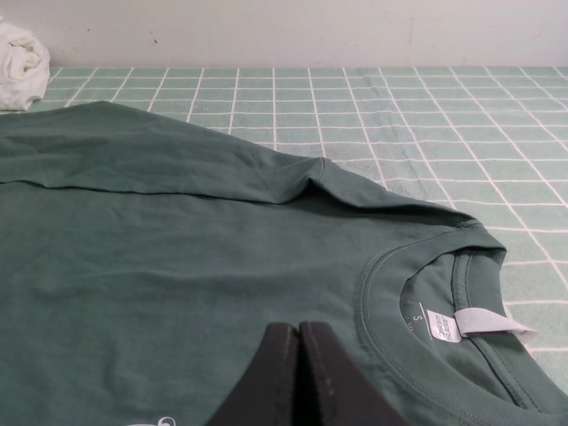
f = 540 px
Query: Can you tell me which is farther away, the spot at pixel [80, 350] or the spot at pixel [293, 270]?
Result: spot at pixel [293, 270]
Query: Can you tell me which is farther away, the spot at pixel [235, 112] or the spot at pixel [285, 223]?
Result: spot at pixel [235, 112]
Query: Can you tell me which is farther away, the spot at pixel [291, 277] or the spot at pixel [318, 402]?
Result: spot at pixel [291, 277]
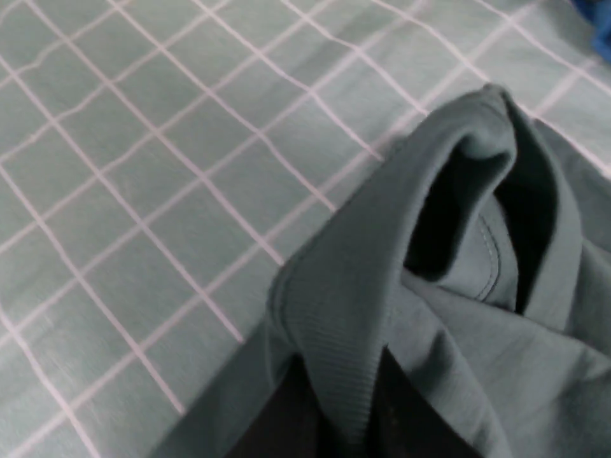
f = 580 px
Query: Can you tell me which is farther away, the spot at pixel [23, 364] or the spot at pixel [448, 377]?
Result: spot at pixel [23, 364]
Query: Can you tell me which is farther away, the spot at pixel [286, 108] or the spot at pixel [204, 303]?
Result: spot at pixel [286, 108]
Query: Can you tell me which is farther away, the spot at pixel [237, 317] or the spot at pixel [508, 90]?
Result: spot at pixel [508, 90]
